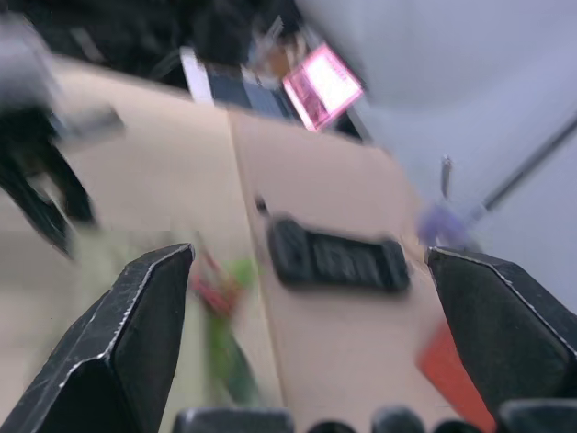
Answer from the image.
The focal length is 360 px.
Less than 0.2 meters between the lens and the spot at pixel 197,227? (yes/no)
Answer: No
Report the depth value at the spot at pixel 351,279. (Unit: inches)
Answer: 18.1 inches
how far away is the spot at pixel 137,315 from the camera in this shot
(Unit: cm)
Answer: 6.4 centimeters
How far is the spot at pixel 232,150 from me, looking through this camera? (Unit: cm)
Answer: 60.0 centimeters
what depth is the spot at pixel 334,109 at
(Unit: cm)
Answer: 105.7 centimeters
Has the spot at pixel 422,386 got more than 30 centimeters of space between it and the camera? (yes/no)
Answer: Yes
